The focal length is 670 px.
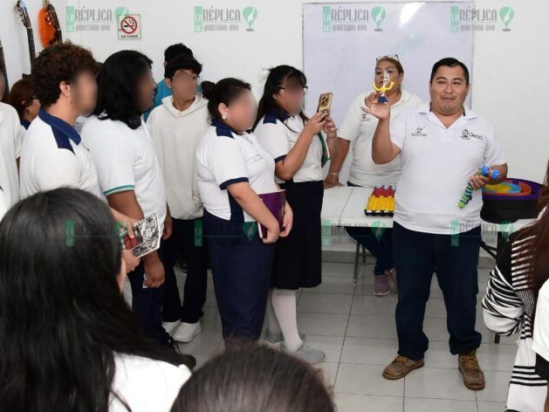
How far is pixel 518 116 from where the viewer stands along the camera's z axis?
200 inches

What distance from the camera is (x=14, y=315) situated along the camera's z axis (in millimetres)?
1113

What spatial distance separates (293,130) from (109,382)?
8.65ft

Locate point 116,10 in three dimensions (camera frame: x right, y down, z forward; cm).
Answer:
(-129, -159, 559)

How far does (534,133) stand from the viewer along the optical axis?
5.09m

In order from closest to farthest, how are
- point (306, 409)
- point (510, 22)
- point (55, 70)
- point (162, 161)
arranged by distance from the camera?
point (306, 409) → point (55, 70) → point (162, 161) → point (510, 22)

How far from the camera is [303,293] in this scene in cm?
488

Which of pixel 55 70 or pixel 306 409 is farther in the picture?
pixel 55 70

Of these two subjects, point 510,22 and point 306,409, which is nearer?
point 306,409

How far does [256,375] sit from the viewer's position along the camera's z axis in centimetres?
86

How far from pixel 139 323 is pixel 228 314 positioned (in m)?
2.20

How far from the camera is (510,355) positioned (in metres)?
3.73

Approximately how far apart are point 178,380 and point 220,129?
2.11 meters

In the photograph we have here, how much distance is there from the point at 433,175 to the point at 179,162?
150 centimetres

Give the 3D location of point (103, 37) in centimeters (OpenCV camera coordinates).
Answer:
(-141, -139, 565)

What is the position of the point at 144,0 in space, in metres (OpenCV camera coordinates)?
(-1.05, -1.66, 5.52)

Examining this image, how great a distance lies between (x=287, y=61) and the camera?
17.6 ft

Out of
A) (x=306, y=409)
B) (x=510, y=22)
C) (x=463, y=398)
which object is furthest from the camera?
(x=510, y=22)

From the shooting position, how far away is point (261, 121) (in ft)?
11.7

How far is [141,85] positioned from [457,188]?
153cm

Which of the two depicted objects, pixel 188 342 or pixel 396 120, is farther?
pixel 188 342

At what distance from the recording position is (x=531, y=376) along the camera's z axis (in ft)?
5.54

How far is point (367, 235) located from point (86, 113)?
8.54 feet
